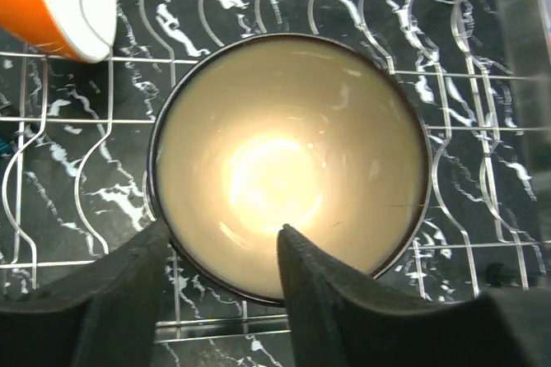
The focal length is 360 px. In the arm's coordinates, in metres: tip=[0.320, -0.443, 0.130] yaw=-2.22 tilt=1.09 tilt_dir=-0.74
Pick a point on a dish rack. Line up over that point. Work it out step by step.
Dish rack: pixel (499, 235)
Where the gripper would land: (214, 231)
Offset right in the image ≈ 0.251 m
Offset up in the image ≈ 0.006 m
Image right, in the arm's axes = (cos(yaw), sin(yaw)) = (cos(-2.22), sin(-2.22)) = (-0.605, -0.797)
Image up, in the arm's axes = (-sin(yaw), cos(yaw)) = (0.797, -0.605)
Move = offset right × image right + offset up × image up = 0.251 × (-0.605, -0.797) + 0.006 × (0.797, -0.605) = (-0.147, -0.204) m
New position = tip + move = (0.320, -0.443) + (-0.147, -0.204) = (0.173, -0.647) m
Length of the move = √((-0.147)² + (-0.204)²) = 0.251 m
Lined up before the move (within 0.02 m)? 0.251 ≥ 0.02, so no
